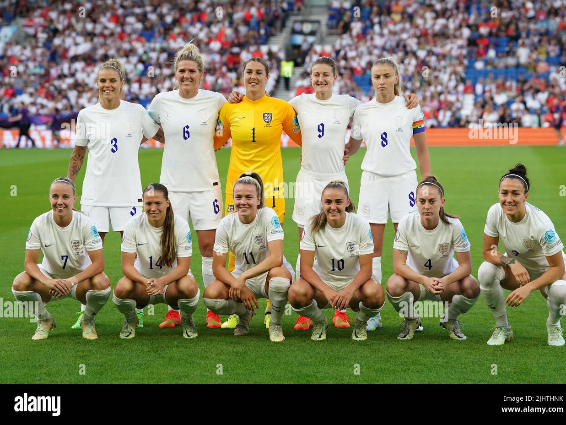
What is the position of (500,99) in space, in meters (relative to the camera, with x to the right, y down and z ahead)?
(8.58, -4.44, 27.98)

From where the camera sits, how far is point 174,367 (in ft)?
15.7

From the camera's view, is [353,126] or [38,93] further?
[38,93]

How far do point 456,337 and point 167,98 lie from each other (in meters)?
3.21

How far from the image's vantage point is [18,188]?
50.1ft

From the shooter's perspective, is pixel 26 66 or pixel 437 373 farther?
pixel 26 66

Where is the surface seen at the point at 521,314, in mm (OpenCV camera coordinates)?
(2108, 899, 6268)

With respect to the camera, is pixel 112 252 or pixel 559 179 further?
pixel 559 179

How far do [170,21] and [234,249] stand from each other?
32.4 m

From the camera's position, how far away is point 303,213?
21.2 ft

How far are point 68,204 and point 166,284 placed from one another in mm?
996

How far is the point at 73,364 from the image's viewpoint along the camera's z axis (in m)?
4.88

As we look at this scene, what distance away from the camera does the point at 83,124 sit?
6233 mm

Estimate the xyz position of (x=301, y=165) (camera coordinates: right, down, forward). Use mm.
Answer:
(172, -435, 6538)

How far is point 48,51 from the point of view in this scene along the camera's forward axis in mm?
35094

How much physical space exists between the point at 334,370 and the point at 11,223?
8.14m

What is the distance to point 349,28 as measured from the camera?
3488 centimetres

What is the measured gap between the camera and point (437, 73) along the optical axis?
30401 mm

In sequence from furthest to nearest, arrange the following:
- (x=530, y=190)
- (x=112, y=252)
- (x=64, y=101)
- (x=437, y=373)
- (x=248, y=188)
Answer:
(x=64, y=101), (x=530, y=190), (x=112, y=252), (x=248, y=188), (x=437, y=373)

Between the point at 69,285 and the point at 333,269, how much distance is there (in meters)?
2.06

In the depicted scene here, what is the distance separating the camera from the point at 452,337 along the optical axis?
5.56 m

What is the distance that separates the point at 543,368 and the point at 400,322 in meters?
1.62

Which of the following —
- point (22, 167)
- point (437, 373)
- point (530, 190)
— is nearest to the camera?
point (437, 373)
